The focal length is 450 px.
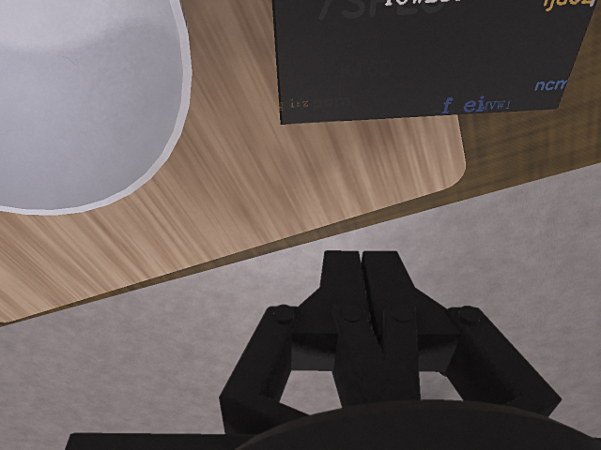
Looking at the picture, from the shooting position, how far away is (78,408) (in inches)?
85.04

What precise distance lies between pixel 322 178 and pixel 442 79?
4.12 inches

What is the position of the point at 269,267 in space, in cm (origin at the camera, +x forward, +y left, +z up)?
(155.2, 11.0, -14.7)

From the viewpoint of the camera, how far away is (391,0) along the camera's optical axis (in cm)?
13.8

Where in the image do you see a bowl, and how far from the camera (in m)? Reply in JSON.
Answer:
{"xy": [32, 97], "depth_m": 0.204}

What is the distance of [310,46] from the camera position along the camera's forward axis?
0.146m

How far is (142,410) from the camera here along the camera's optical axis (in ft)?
7.171

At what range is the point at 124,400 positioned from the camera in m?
2.122

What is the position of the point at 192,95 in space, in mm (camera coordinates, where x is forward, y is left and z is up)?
(216, 53, 63)

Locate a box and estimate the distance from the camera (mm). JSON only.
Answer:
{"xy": [423, 56], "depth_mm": 150}

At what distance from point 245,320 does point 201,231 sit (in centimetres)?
151.9

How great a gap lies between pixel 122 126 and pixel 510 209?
141.5cm

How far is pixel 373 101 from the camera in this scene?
160 millimetres

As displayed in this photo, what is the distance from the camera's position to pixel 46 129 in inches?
8.07

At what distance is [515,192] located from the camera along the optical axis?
137.5cm
